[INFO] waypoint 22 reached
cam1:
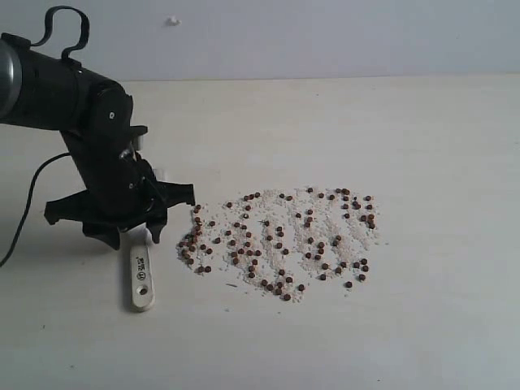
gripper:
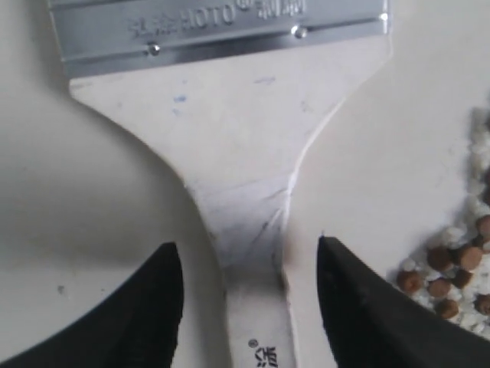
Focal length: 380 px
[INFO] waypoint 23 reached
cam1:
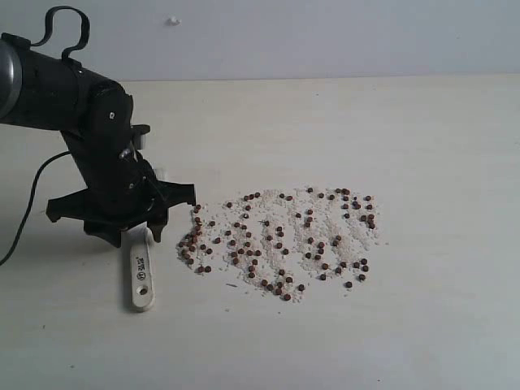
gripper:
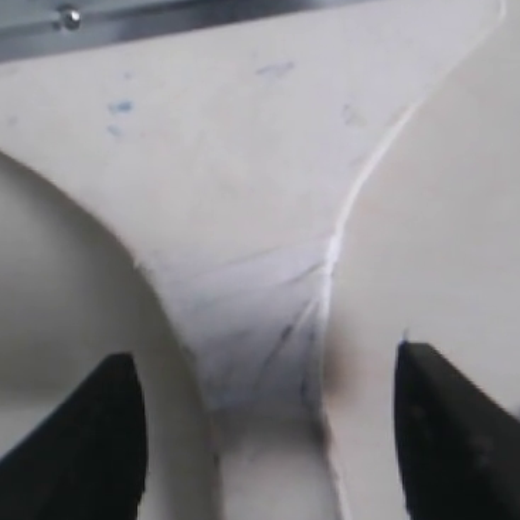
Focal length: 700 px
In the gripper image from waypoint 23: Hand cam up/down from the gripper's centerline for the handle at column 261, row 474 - Down.
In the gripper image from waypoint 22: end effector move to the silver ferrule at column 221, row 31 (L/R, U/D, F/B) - 1 centimeter to the left, 7 centimeters up, 1 centimeter forward.
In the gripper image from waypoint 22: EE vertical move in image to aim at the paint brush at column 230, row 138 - Up.
